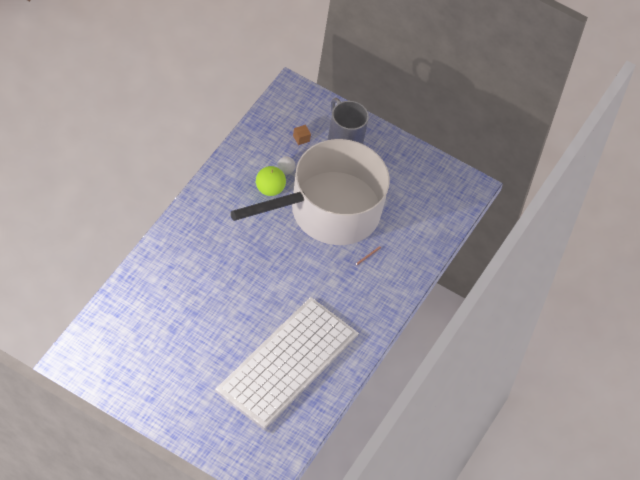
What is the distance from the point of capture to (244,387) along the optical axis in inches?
143.69

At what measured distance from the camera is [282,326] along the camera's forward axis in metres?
3.743

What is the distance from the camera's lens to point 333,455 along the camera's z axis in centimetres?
451.1

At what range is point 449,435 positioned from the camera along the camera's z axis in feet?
12.741

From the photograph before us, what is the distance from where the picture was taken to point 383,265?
12.704 ft

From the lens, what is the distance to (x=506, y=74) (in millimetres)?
4103

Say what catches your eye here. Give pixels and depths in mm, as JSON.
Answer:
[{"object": "mug", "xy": [348, 121], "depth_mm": 4051}, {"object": "block", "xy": [302, 134], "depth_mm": 4012}]

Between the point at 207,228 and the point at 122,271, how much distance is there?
8.32 inches

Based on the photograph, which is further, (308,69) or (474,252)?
(308,69)

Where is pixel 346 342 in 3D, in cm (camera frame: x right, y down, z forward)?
(5.4, 21.0, 373.8)

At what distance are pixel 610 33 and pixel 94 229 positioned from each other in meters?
1.676

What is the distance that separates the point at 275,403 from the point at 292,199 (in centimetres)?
44.3

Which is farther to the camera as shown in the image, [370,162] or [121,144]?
[121,144]

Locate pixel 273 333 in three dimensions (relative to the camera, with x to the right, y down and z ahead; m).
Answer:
(-0.095, 0.192, 3.732)

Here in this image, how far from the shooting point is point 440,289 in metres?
4.823

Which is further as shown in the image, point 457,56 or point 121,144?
point 121,144

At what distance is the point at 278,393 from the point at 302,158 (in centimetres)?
53.2

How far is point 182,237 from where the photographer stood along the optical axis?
12.660ft
